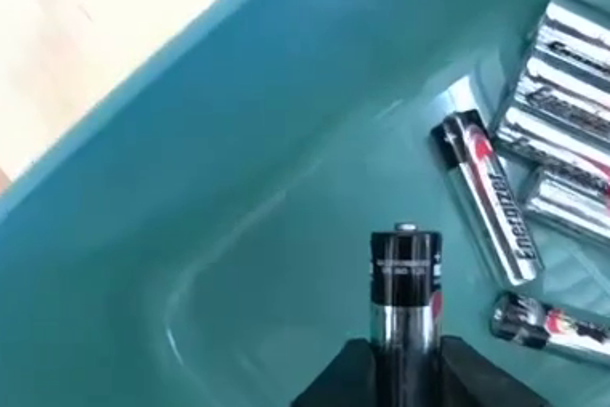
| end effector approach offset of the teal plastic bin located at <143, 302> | 46 millimeters. |
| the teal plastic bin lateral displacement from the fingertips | Left by 70 millimeters. |
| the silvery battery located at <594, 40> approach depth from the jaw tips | 56 millimeters. |
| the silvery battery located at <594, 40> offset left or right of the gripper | Right by 56 millimeters. |
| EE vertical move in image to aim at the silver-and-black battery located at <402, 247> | Up. |
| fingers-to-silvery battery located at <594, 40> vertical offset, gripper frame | Up by 66 millimeters. |
